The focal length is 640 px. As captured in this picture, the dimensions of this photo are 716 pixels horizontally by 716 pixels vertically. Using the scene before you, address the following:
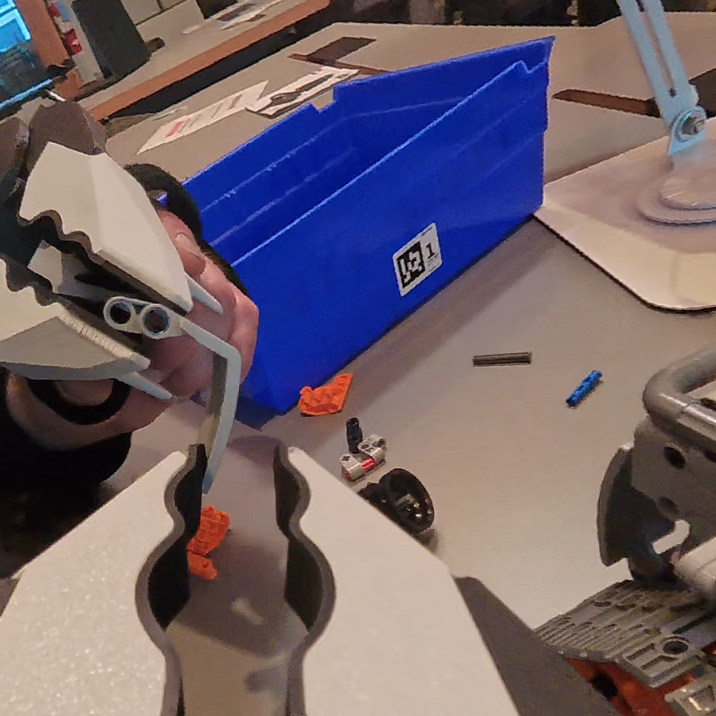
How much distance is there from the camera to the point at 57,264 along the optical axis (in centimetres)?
21.8

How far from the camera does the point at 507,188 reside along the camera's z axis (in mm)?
506

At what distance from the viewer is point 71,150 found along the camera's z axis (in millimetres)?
195

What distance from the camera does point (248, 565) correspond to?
0.305 m

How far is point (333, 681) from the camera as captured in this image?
7.1 centimetres

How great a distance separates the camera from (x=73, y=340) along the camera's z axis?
15.1cm

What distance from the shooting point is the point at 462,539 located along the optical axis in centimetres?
29.0

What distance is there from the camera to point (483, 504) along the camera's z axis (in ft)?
0.998

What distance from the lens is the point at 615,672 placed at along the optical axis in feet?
0.589
